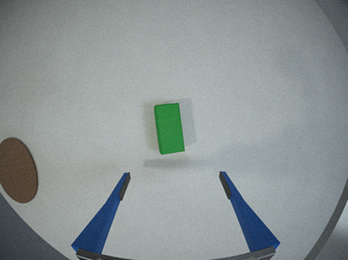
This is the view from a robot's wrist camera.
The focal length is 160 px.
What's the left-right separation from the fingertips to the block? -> It comes to 0.5 cm to the left.
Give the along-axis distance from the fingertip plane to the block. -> 2.4 cm in the pointing direction.
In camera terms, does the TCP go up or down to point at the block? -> Up, in its own frame.
